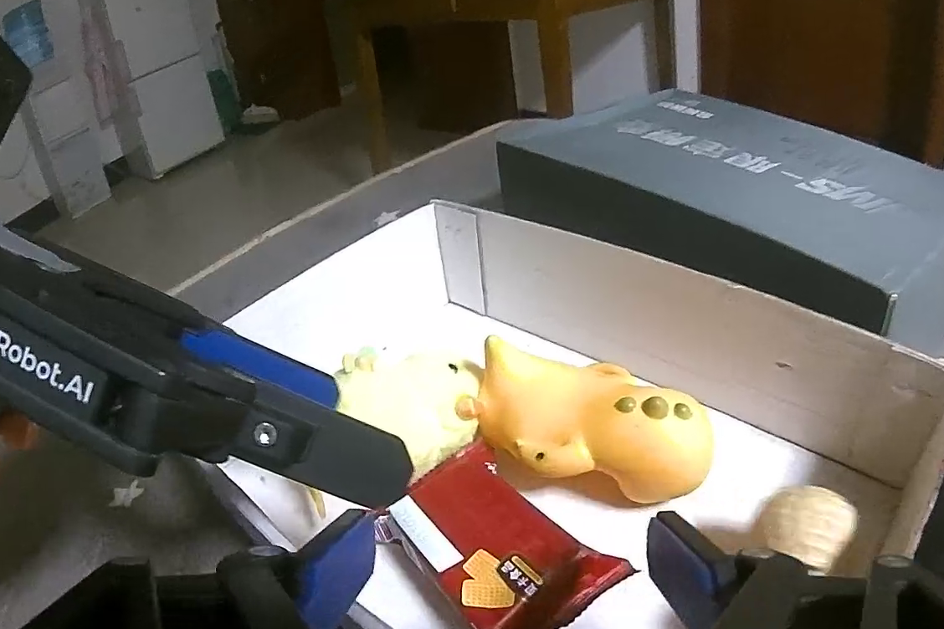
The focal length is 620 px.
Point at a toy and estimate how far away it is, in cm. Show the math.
Position in the image: (562, 420)
Opposite edges: (478, 391), (712, 458)
Apparent size = sqrt((712 - 478)**2 + (458 - 391)**2) = 243 px
Real size ~ 9.2 cm
Depth = focal length * real size / apparent size = 620 * 9.2 / 243 = 23.5 cm
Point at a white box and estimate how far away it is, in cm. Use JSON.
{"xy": [809, 397], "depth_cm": 23.3}
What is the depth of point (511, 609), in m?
0.181
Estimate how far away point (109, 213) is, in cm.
269.0
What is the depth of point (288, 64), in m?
3.197
